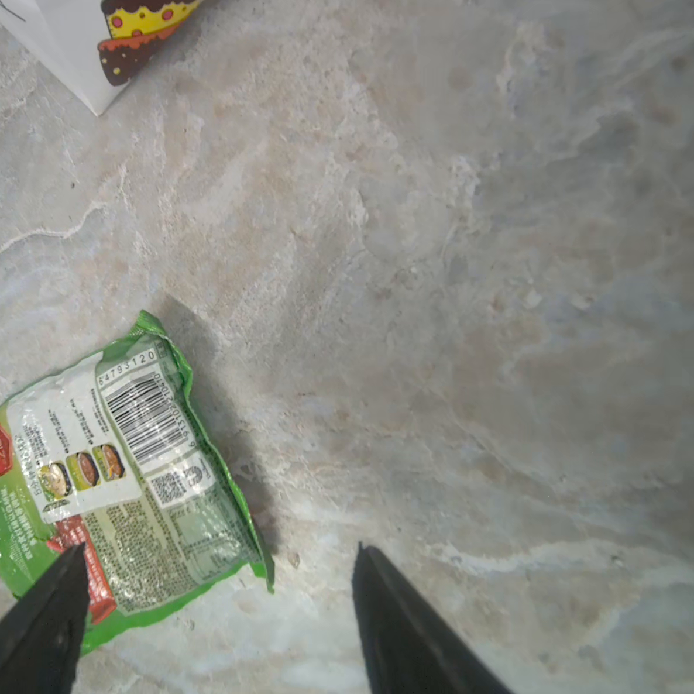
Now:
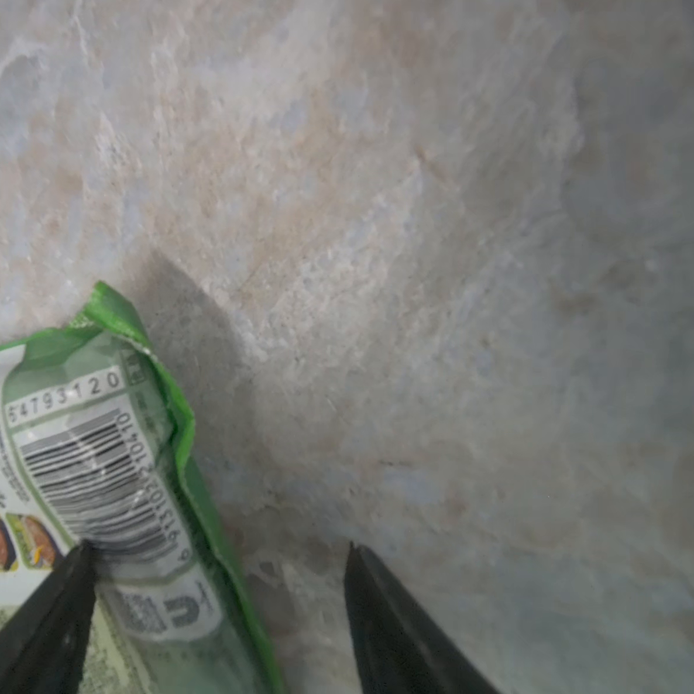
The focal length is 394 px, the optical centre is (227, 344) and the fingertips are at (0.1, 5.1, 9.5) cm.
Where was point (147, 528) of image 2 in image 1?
[171, 429]
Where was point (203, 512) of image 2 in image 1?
[202, 427]
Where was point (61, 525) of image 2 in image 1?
[125, 443]
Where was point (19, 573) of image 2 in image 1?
[101, 486]
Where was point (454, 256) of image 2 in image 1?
[317, 278]
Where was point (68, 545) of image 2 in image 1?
[128, 458]
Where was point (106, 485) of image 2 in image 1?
[149, 409]
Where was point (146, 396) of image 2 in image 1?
[168, 364]
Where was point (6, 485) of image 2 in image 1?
[96, 424]
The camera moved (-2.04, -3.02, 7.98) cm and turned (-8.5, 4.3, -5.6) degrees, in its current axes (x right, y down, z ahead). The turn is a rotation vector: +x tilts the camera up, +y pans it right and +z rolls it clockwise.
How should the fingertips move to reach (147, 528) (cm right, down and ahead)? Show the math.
Same point in image 1: (171, 429)
Lens distortion: small
Corrected for the turn = (171, 429) rotated by (8.5, -4.3, 5.6) degrees = (137, 363)
Disparity in y = 363 - 528 = -165 px
Pixels from centre = 363 - 344 = 19 px
Depth = (focal length * move down - pixels from centre * move ahead) / disparity = (394 * (-3.02) - 19 * 7.98) / (-165) = (-1189.88 - 151.62) / (-165) = -1341.5 / (-165) = 8.1 cm
Right of the camera: about -1.6 cm
Down from the camera: about 3.5 cm
Offset = (right, down, depth) - fingertips = (-1.6, 3.5, 8.1) - (0.1, 5.1, 9.5) = (-1.7, -1.6, -1.4) cm
Between the fingers? no
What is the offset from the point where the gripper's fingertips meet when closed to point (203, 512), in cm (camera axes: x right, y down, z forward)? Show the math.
Same point in image 1: (202, 427)
Lens distortion: small
Corrected for the turn = (202, 427) rotated by (8.5, -4.3, 5.6) degrees = (168, 364)
Disparity in y = 364 - 512 = -148 px
Pixels from centre = 364 - 344 = 20 px
Depth = (focal length * move down - pixels from centre * move ahead) / disparity = (394 * (-3.02) - 20 * 7.98) / (-148) = (-1189.88 - 159.6) / (-148) = -1349.48 / (-148) = 9.1 cm
Right of the camera: about -0.5 cm
Down from the camera: about 3.6 cm
Offset = (right, down, depth) - fingertips = (-0.5, 3.6, 9.1) - (0.1, 5.1, 9.5) = (-0.6, -1.5, -0.4) cm
Between the fingers? maybe
